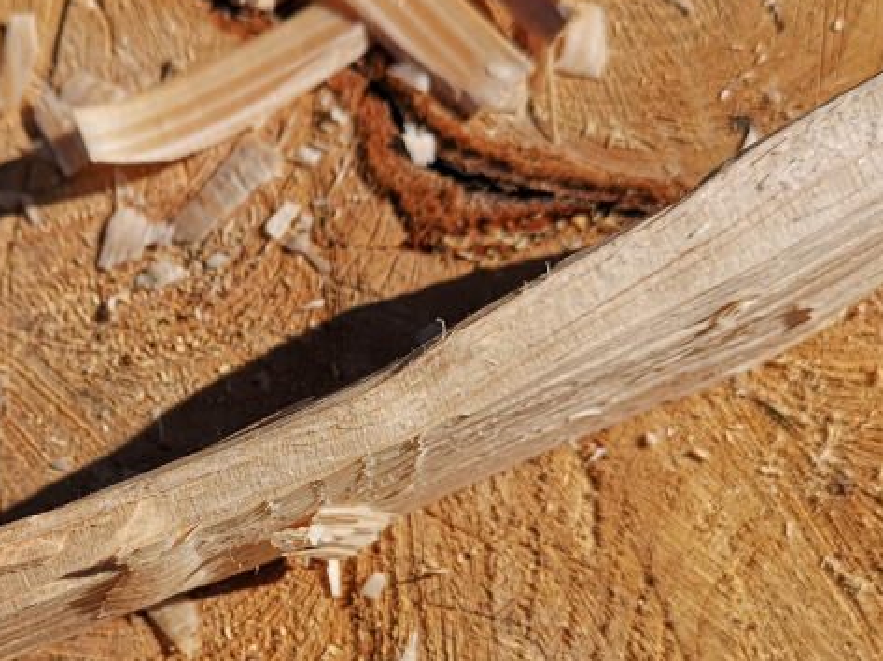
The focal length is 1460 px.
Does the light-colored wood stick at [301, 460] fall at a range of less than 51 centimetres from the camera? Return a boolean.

True

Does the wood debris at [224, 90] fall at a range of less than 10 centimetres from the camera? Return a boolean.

False

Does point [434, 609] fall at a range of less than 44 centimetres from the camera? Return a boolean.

True

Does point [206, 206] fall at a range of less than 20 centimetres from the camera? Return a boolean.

False

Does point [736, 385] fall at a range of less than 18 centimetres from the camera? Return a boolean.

False

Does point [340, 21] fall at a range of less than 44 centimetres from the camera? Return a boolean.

True

